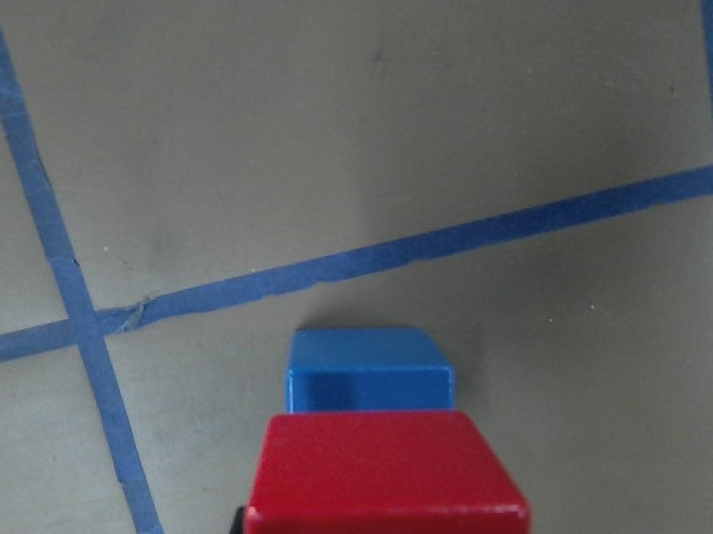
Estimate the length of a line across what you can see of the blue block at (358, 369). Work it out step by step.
Actual size ≈ 4.7 cm
Endpoints: (287, 370), (452, 368)
Size in pixels = √((452 - 287)² + (370 - 368)²) = 165 px
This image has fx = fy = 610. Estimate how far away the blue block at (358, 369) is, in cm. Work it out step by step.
Depth = focal length · actual size / size in pixels = 610 · 4.7 / 165 = 17.4 cm
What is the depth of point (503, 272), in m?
0.22
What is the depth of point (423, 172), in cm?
21.2
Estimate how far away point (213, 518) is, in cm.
23.8
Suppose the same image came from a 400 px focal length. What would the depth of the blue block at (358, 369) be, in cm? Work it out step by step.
Depth = focal length · actual size / size in pixels = 400 · 4.7 / 165 = 11.4 cm
